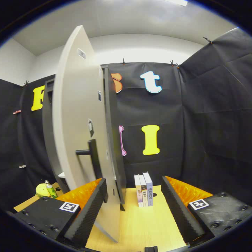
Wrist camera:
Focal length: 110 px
Operator: Depth to the bottle at pixel [50, 189], please.
Robot: Around 593 mm.
Operator: Could you estimate how far the point at [111, 61] is from the camera?
Robot: Around 1028 mm.
Operator: For this image, determine the depth of the point at [196, 166].
Robot: Around 800 mm.
Operator: Depth to the point at [168, 58], please.
Robot: Around 1013 mm.
Operator: need distance the bottle at pixel [50, 189] to the point at [227, 118]
Robot: Around 1404 mm.
Operator: Where along the depth axis is the point at [160, 156], counting from the camera?
Robot: Around 929 mm.
Operator: How big is the depth gap between the point at [142, 147] and the point at [227, 118]?
Robot: Around 384 mm.
Operator: What's the z-distance of the point at [132, 160] from the camera?
Robot: Around 926 mm.
